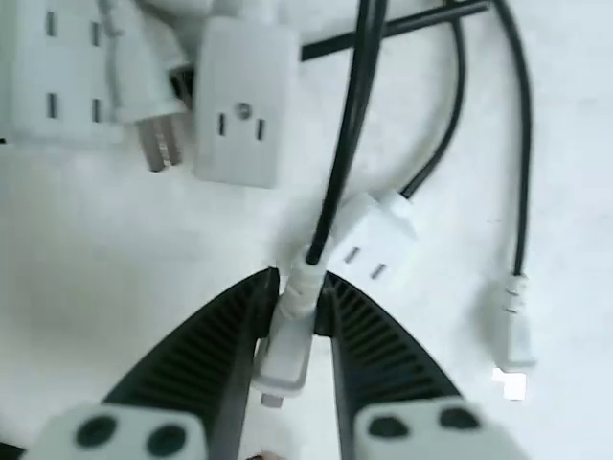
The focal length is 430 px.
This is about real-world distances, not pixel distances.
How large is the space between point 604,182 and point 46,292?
0.740 feet

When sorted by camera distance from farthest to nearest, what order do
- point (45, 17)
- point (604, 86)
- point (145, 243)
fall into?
1. point (145, 243)
2. point (604, 86)
3. point (45, 17)

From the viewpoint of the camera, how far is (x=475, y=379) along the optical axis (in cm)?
19.5

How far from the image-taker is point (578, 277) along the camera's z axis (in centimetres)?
17.4

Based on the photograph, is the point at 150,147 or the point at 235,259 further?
the point at 235,259

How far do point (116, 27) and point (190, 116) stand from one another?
0.037 metres

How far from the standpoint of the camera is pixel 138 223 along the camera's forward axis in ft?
0.567

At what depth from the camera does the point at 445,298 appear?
0.180m

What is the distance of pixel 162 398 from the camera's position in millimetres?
81

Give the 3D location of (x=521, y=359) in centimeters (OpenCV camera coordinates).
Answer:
(8.3, 5.1, 16.5)

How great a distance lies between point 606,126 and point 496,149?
0.038 meters

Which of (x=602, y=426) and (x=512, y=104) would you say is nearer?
(x=512, y=104)

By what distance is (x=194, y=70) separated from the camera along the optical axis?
5.60 inches

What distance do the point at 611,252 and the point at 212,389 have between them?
0.533 ft

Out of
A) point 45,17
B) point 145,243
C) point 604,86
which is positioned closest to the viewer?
point 45,17

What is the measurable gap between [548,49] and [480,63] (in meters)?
0.022

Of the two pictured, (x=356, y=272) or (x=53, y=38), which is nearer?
(x=53, y=38)

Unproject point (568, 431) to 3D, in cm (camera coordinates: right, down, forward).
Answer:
(12.6, 9.8, 20.4)

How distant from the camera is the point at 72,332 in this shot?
0.636 feet

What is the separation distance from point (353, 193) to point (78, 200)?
107mm

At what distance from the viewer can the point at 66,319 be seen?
0.191m

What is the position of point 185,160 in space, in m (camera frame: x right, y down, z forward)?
(-0.043, -0.024, 0.162)

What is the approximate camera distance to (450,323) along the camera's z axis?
184mm
